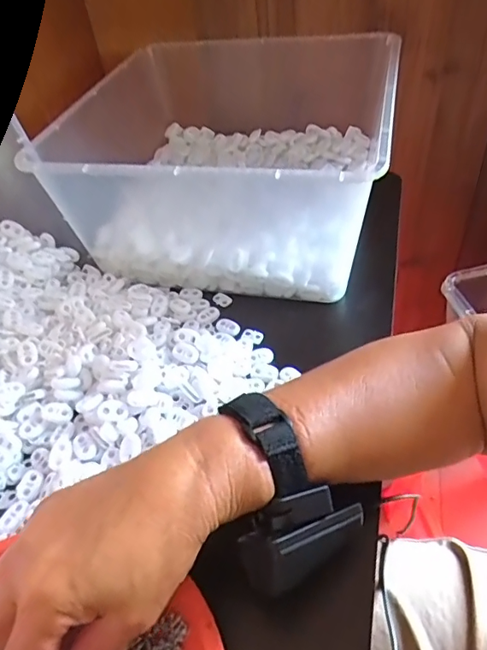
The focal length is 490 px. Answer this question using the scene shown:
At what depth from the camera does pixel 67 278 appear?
18.83 inches

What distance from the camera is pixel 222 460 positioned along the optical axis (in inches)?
9.87

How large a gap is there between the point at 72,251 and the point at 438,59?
489 mm

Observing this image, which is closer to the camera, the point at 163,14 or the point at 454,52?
the point at 454,52

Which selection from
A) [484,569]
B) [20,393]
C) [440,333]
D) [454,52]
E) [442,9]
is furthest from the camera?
[454,52]

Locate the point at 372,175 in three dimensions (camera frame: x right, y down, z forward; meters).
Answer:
(0.088, -0.102, 0.333)

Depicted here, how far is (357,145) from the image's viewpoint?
55.0 cm

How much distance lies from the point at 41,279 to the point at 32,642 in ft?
1.05

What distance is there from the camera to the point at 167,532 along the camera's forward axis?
0.748 ft

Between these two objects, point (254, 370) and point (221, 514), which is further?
point (254, 370)

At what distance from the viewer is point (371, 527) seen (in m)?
0.30

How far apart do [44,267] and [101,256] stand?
5.3cm

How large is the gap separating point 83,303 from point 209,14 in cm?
35.0

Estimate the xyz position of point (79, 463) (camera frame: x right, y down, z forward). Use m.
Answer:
(-0.116, 0.098, 0.346)

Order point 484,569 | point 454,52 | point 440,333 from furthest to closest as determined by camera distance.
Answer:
1. point 454,52
2. point 484,569
3. point 440,333

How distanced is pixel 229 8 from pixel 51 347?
413 millimetres

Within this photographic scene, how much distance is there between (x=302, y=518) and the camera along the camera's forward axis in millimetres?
257

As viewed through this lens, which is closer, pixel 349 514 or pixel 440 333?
pixel 349 514

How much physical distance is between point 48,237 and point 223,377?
0.23 metres

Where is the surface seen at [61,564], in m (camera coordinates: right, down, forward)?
(-0.080, 0.106, 0.215)

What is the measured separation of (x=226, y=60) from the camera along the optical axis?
588 millimetres

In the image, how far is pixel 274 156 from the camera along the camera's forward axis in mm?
579

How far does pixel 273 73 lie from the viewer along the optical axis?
0.60 metres
